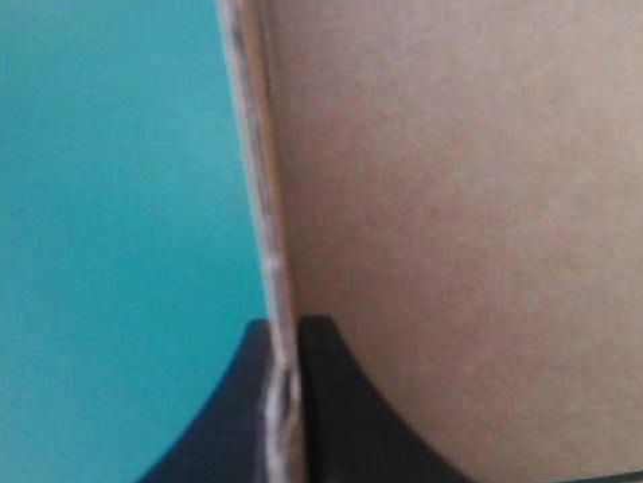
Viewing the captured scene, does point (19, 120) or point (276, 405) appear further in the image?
point (19, 120)

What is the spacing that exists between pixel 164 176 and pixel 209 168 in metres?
0.030

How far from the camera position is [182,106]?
0.302m

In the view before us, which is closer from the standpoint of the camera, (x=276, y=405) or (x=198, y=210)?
(x=276, y=405)

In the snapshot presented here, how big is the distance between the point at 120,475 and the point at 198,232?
0.192 m

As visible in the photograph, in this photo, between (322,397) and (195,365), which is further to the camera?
(195,365)

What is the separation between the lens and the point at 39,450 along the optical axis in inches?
18.47

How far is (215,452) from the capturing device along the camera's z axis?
0.257 feet

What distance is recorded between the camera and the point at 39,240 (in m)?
0.393

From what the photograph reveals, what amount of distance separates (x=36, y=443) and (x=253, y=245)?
0.888 ft

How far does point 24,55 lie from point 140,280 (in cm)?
13.7

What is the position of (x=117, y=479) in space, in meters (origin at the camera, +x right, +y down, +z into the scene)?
(-0.128, 0.149, 0.426)

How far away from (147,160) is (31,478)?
0.960ft

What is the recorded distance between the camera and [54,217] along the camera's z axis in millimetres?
379

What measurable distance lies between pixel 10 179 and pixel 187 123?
0.153 meters

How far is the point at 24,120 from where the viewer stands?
0.366 m

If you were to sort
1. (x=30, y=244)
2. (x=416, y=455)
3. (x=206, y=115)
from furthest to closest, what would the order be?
(x=30, y=244), (x=206, y=115), (x=416, y=455)

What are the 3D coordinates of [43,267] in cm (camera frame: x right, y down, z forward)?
(-16.9, 1.6, 40.0)

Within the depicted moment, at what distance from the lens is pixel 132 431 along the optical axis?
40.1cm

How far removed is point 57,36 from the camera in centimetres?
33.1

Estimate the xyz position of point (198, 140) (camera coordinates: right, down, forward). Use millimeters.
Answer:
(-57, -47, 303)

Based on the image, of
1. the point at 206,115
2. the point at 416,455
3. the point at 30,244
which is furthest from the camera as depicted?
the point at 30,244

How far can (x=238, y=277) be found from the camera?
0.318 m
